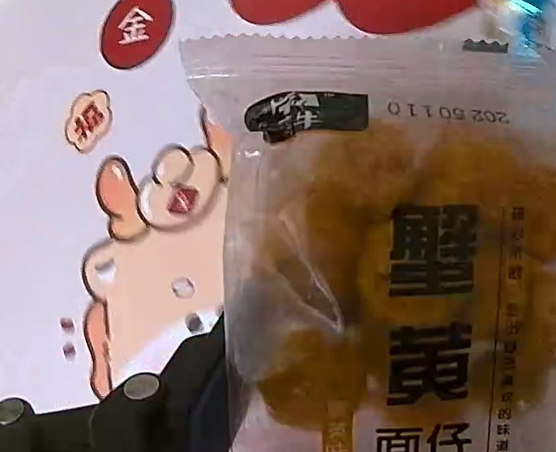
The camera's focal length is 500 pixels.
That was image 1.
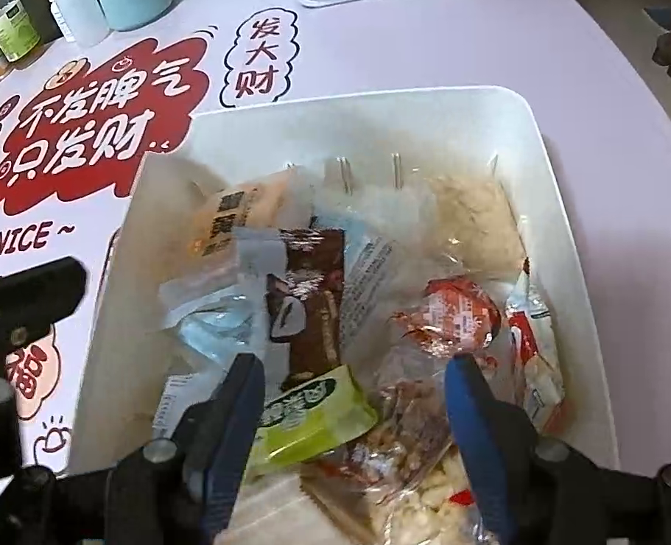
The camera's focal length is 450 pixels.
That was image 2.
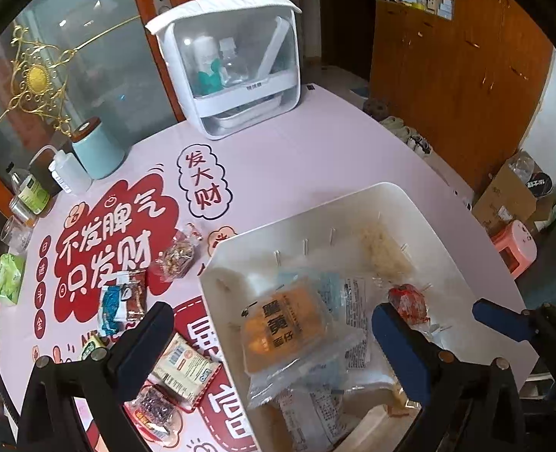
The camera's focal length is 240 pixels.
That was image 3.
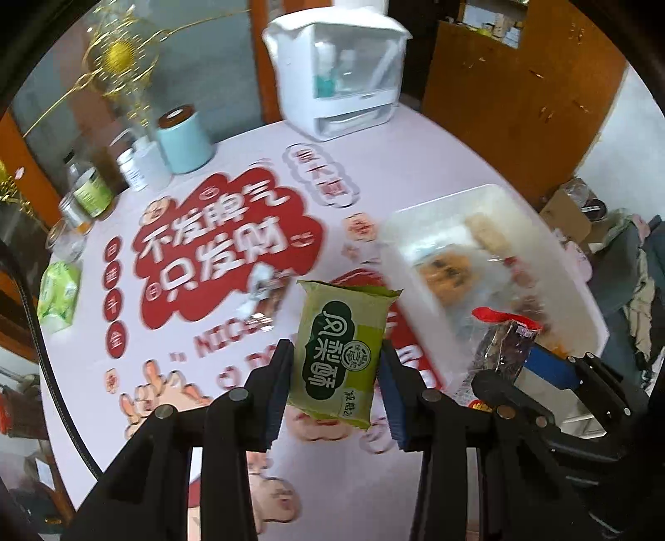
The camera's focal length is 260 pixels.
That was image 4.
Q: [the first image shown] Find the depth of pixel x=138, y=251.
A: ~27.2 cm
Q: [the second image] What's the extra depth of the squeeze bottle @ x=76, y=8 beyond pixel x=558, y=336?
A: ~31.5 cm
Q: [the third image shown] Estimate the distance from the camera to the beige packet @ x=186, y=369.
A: ~22.3 cm
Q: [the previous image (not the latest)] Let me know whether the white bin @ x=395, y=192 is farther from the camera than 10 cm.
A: yep
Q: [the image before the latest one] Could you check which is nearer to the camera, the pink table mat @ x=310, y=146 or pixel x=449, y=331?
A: pixel x=449, y=331
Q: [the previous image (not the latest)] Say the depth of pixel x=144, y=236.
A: ~35.1 cm
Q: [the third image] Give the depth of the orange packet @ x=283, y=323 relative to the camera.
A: ~19.6 cm
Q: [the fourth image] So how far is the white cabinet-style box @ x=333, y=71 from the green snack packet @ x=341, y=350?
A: ~53.4 cm
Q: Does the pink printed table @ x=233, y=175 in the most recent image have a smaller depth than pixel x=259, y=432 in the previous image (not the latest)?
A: nope
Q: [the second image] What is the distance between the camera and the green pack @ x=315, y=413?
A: ~18.5 cm
